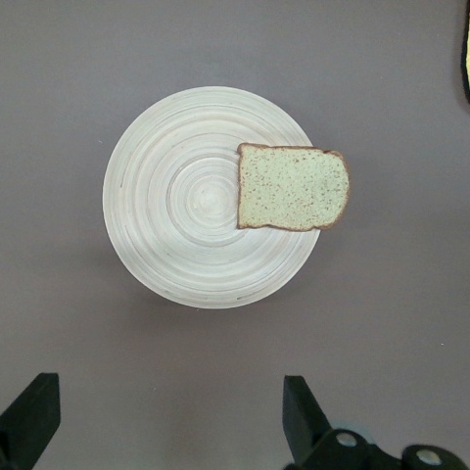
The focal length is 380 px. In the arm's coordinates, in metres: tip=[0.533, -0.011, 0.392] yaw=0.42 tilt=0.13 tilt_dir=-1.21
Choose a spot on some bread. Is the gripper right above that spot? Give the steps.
Bread: pixel (293, 186)
Where the gripper would land: (191, 223)
Offset right in the picture ≈ 0.133 m
Offset up in the picture ≈ 0.053 m
Picture right, in the arm's axes = (cos(yaw), sin(yaw)) = (cos(0.42), sin(0.42)) = (0.913, 0.408)
Picture up, in the arm's axes = (-sin(yaw), cos(yaw)) = (-0.408, 0.913)
Move = offset right × picture right + offset up × picture up = 0.133 × (0.913, 0.408) + 0.053 × (-0.408, 0.913) = (0.100, 0.103) m
New position = tip + move = (0.533, -0.011) + (0.100, 0.103) = (0.633, 0.092) m
Distance to move = √(0.100² + 0.103²) = 0.144 m
Lined up (within 0.02 m)? 0.144 ≥ 0.02, so no
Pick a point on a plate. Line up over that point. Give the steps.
Plate: pixel (170, 178)
Where the gripper would land: (191, 223)
Offset right in the picture ≈ -0.026 m
Offset up in the picture ≈ 0.063 m
Picture right, in the arm's axes = (cos(yaw), sin(yaw)) = (cos(0.42), sin(0.42)) = (0.913, 0.408)
Picture up, in the arm's axes = (-sin(yaw), cos(yaw)) = (-0.408, 0.913)
Move = offset right × picture right + offset up × picture up = -0.026 × (0.913, 0.408) + 0.063 × (-0.408, 0.913) = (-0.049, 0.047) m
New position = tip + move = (0.533, -0.011) + (-0.049, 0.047) = (0.484, 0.036) m
Distance to move = √((-0.049)² + 0.047²) = 0.068 m
Lined up to begin with (within 0.02 m)? 0.068 ≥ 0.02, so no
